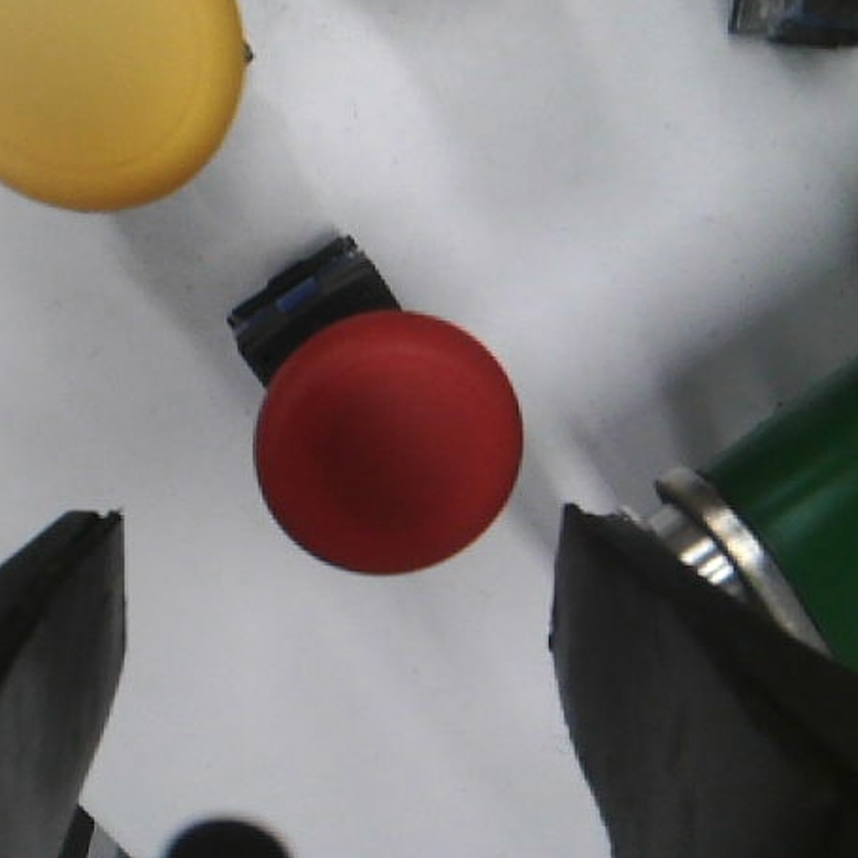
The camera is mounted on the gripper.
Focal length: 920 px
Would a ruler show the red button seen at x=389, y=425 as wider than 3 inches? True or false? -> false
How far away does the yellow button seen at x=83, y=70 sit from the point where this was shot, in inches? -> 4 inches
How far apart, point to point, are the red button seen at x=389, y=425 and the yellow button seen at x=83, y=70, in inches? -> 2 inches
